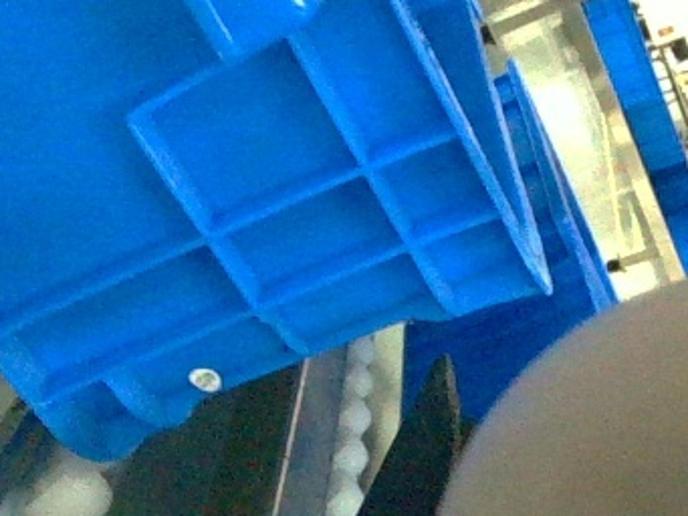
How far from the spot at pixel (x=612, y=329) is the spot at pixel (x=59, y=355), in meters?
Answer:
About 0.213 m, straight-line.
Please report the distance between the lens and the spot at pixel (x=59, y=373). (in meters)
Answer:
Roughly 0.266 m from the viewpoint.
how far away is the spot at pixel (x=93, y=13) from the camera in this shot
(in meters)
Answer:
Maybe 0.204 m.
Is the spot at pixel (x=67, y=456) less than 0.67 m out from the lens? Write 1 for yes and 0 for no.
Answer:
1
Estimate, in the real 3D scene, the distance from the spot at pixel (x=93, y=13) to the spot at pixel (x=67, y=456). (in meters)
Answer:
Approximately 0.156 m.
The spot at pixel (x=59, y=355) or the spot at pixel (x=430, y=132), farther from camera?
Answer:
It's the spot at pixel (x=59, y=355).
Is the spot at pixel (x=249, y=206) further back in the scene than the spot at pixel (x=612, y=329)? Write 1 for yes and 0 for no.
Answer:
1
